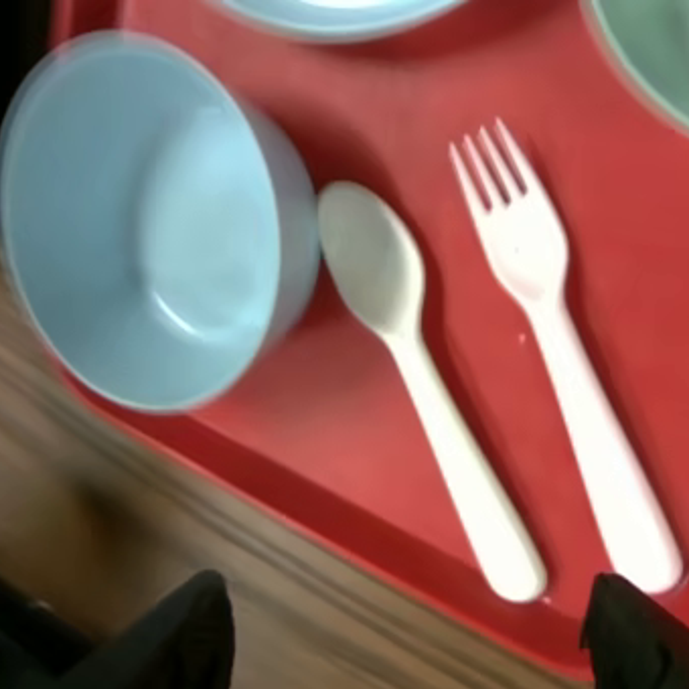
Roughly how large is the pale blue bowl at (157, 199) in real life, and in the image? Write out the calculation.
Actual span ~ 12.1 cm
Edges: (18, 94), (269, 345)
Span in pixels = sqrt((269 - 18)**2 + (345 - 94)**2) = 355 px
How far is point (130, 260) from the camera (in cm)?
27.0
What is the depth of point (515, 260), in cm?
20.7
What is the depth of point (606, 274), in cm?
20.5
